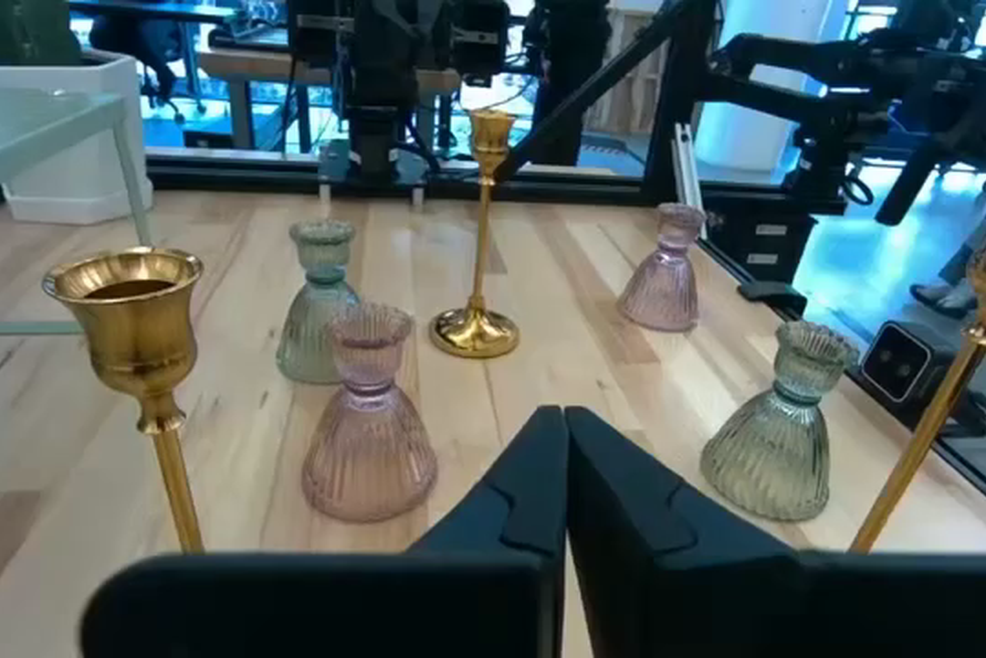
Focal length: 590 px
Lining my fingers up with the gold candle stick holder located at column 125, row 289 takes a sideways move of 11 cm to the left.
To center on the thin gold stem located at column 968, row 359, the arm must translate right.
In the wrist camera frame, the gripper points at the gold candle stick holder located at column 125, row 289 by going up.
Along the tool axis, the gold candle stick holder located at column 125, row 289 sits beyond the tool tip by 5 cm.
